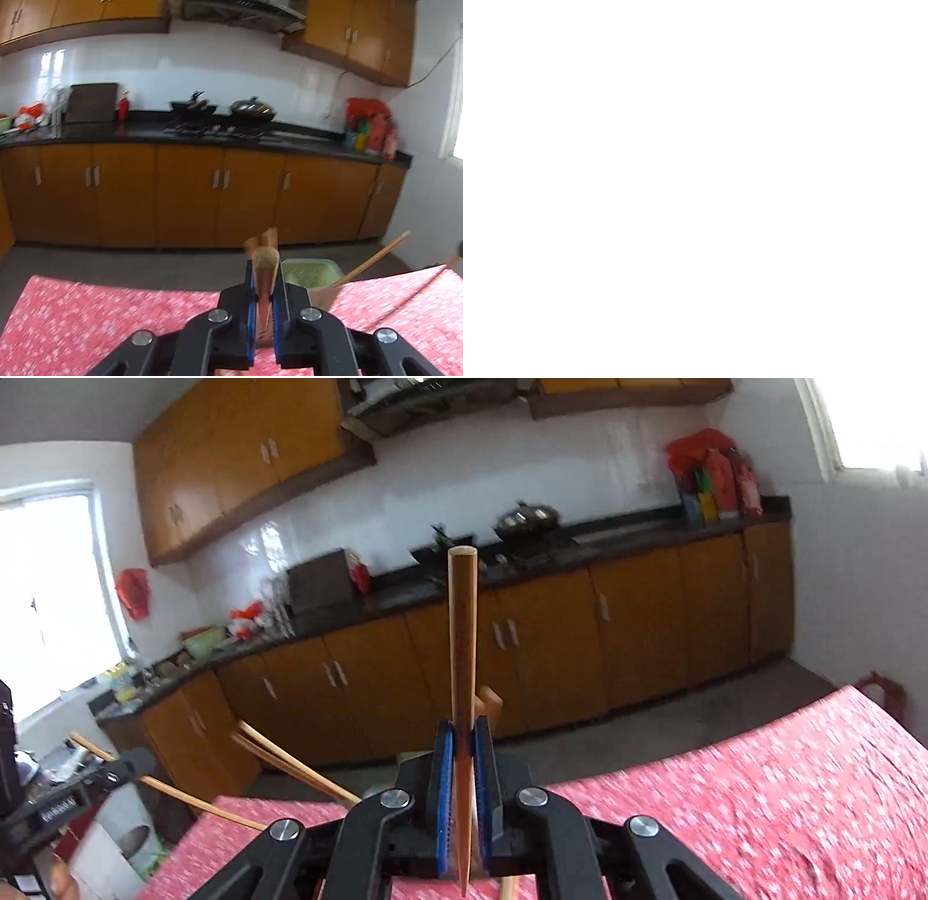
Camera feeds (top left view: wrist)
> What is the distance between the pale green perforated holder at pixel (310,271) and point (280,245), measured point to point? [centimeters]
About 148.2 cm.
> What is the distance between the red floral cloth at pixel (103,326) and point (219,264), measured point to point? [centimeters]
About 122.3 cm.
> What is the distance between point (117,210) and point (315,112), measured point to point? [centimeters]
About 172.2 cm.
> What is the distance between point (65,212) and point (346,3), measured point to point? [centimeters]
About 241.7 cm.
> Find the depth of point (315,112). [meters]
About 1.988 m.
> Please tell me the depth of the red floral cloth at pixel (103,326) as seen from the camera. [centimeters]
About 33.6 cm.
